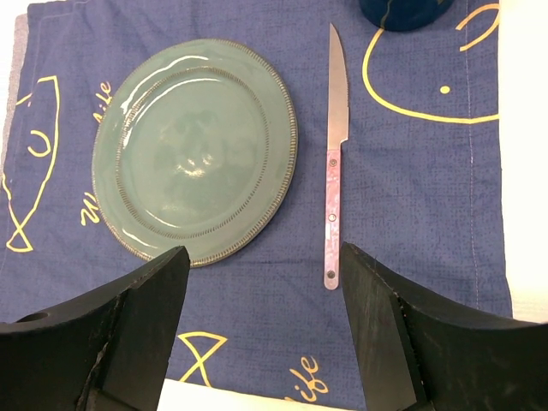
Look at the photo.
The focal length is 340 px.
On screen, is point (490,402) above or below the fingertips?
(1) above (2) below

2

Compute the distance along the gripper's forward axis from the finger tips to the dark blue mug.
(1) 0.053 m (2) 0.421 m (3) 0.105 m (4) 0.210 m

4

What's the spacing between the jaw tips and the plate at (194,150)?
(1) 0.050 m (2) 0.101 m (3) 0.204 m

3

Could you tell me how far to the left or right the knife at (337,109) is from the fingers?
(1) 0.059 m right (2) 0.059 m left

1

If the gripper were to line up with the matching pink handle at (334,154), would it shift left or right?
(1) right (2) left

1

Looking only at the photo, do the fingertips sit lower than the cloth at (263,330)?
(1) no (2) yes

1

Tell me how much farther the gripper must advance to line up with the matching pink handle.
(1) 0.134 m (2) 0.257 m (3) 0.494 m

1

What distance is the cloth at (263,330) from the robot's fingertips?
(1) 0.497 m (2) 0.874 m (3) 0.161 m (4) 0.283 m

3

